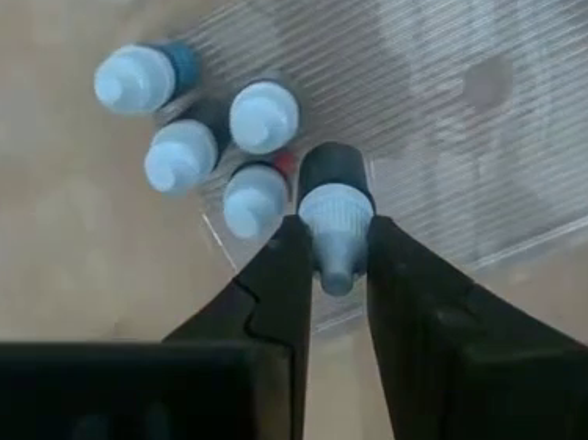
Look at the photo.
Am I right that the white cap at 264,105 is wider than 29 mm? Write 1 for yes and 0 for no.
0

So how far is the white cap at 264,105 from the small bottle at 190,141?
23 mm

